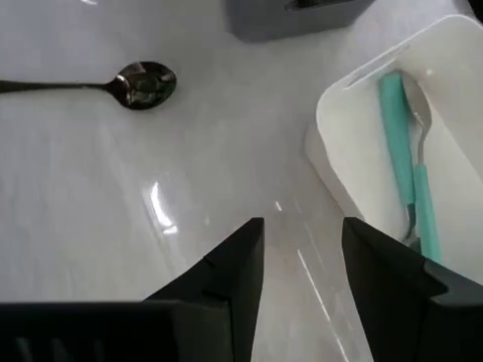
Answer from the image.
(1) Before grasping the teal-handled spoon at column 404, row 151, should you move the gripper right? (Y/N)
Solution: Y
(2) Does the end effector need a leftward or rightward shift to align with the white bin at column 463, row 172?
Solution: Right
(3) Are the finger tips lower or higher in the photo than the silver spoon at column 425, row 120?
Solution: Lower
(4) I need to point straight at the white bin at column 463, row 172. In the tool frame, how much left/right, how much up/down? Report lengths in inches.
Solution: Right 6.1 in and down 1.6 in
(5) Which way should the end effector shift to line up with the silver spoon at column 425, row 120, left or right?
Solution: Right
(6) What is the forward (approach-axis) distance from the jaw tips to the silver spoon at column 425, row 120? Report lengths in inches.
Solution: 7.0 in
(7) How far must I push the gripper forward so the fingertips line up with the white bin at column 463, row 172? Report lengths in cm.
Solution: 18.4 cm
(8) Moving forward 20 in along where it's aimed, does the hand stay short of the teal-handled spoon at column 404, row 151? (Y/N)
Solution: N
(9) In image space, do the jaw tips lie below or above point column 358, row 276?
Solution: Above
